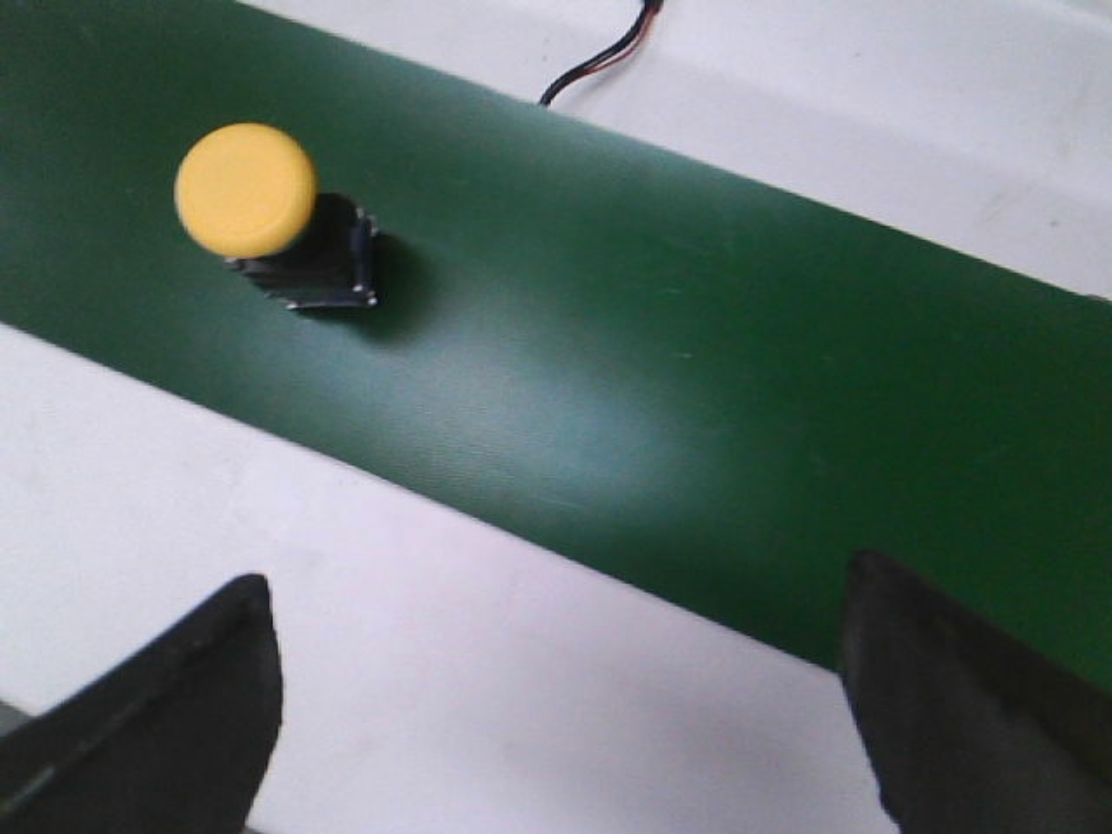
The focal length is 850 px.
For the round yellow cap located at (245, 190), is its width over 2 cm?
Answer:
yes
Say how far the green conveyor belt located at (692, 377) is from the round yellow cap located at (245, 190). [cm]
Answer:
approx. 15.2 cm
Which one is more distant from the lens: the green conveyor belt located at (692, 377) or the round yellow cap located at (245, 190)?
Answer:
the green conveyor belt
